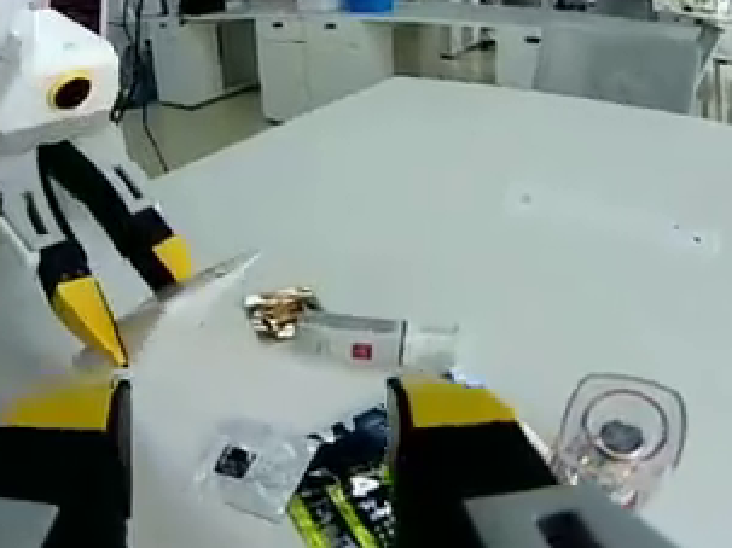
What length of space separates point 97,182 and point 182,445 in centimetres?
18.0

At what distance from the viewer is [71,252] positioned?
22.3 cm

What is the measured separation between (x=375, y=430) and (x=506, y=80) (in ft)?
7.331

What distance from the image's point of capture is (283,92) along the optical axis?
302.2 centimetres

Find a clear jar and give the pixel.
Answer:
[619, 435]

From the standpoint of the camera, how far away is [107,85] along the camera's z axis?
231mm

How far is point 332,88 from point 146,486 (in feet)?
9.323

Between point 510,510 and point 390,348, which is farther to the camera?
point 390,348

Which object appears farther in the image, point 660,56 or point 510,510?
point 660,56

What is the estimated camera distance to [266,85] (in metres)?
3.062

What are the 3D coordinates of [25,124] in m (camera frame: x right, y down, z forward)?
(-0.169, -0.069, 0.205)

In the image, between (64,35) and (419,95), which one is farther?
(419,95)

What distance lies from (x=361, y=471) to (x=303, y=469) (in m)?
0.035

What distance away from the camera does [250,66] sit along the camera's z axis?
12.206 feet

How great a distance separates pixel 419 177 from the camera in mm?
676

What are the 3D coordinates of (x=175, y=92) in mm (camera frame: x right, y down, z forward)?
(-1466, -1384, 3552)

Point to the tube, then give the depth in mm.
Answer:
(380, 341), 376 mm

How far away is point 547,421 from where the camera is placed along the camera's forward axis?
331 mm

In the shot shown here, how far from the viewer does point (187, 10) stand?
3.155 meters

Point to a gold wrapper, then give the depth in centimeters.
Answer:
(281, 310), 44.0 centimeters
